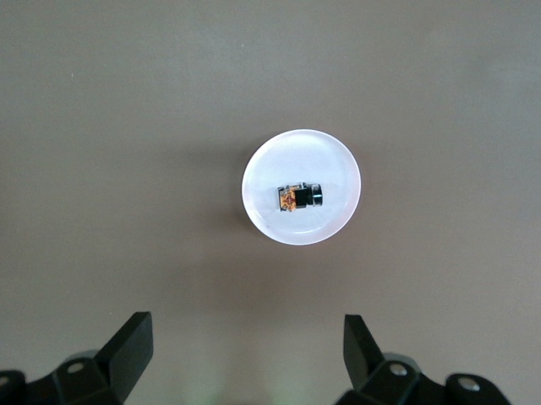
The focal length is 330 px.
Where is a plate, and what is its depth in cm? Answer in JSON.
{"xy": [310, 156], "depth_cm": 51.1}
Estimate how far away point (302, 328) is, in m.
0.607
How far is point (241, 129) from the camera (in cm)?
49.5
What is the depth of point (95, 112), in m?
0.473
